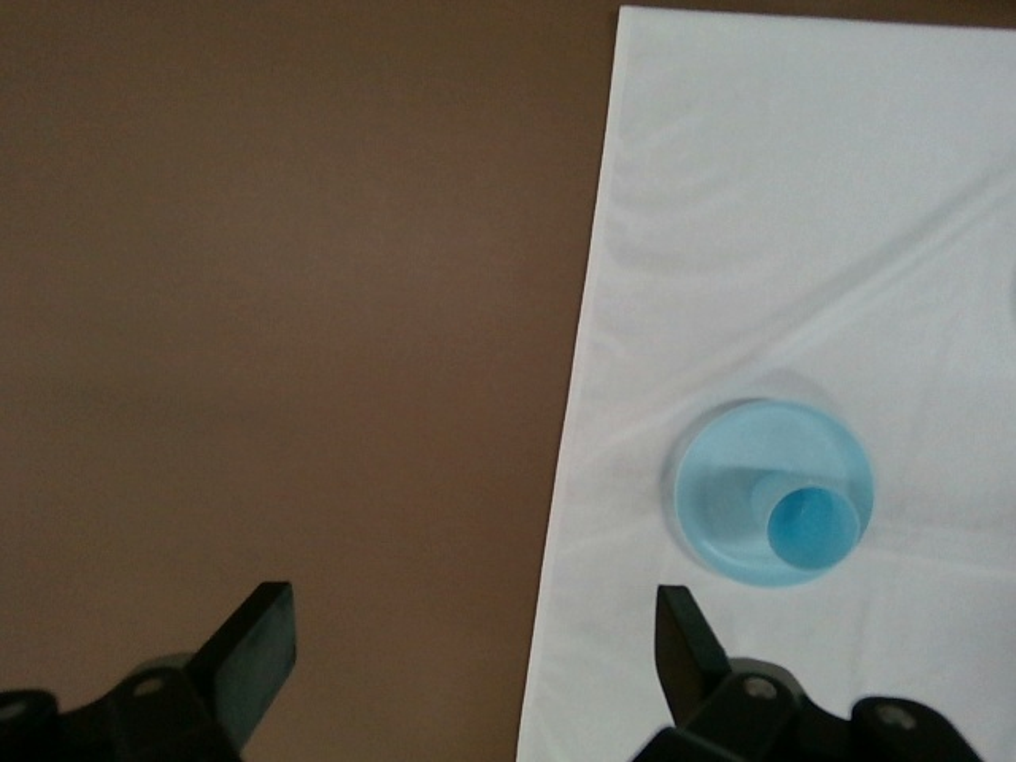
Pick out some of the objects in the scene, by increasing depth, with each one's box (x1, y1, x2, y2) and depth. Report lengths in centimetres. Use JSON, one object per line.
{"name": "white cloth", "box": [518, 8, 1016, 762], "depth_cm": 56.6}
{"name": "light blue plate", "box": [675, 400, 873, 586], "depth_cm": 60.0}

